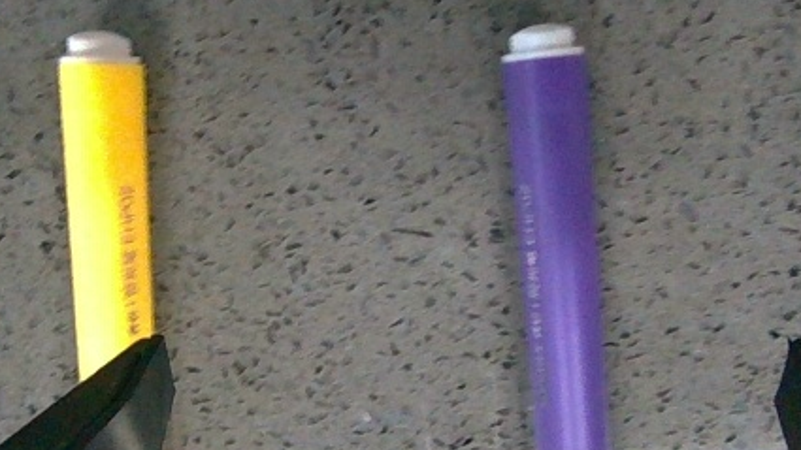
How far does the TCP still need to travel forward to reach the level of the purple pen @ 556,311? About 3.8 centimeters.
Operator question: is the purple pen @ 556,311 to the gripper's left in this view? No.
